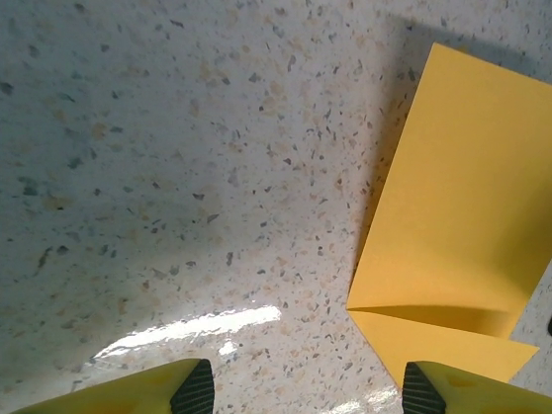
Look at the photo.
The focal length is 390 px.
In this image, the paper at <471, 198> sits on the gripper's right.
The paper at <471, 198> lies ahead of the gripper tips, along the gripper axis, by 8 cm.
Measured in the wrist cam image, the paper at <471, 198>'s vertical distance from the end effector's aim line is 2 cm up.
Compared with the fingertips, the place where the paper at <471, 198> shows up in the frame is higher.
